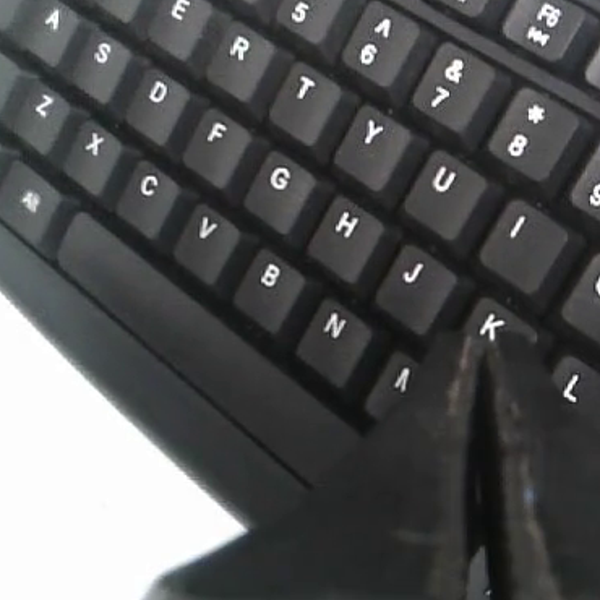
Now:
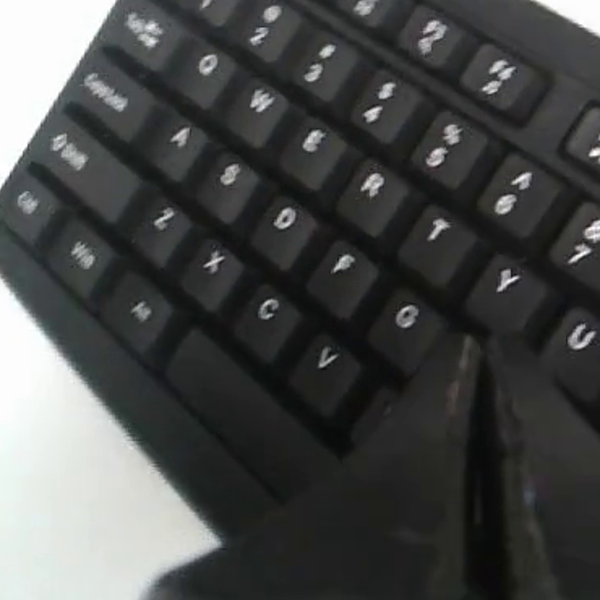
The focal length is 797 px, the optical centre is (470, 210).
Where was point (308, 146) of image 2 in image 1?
[179, 11]
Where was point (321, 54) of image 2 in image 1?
out of view
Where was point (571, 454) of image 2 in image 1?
on the gripper
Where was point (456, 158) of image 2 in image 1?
[318, 12]
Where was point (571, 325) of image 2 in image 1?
[436, 163]
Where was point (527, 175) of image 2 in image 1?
[386, 24]
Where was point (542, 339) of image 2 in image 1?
[411, 180]
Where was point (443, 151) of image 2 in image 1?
[305, 6]
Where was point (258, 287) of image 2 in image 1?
[144, 157]
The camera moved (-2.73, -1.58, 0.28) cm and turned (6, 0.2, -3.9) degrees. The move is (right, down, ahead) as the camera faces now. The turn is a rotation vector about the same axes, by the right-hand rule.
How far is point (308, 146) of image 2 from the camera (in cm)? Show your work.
In image 1: (179, 11)
Lens distortion: small
With the camera's turn undone = (179, 11) rotated by (-6, -0.2, 3.9) degrees = (193, 79)
Parallax in x = 193 - 308 = -115 px
Pixels from centre = 193 - 470 = -277 px
Depth = (focal length · move right - pixels from centre · move ahead) / parallax = (797 · (-2.73) - (-277) · 0.28) / (-115) = (-2175.81 - (-77.56)) / (-115) = -2098.25 / (-115) = 18.2 cm
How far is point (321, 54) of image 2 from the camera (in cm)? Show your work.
In image 1: out of view, so can't triangulate
Depth ≈ 18.9 cm
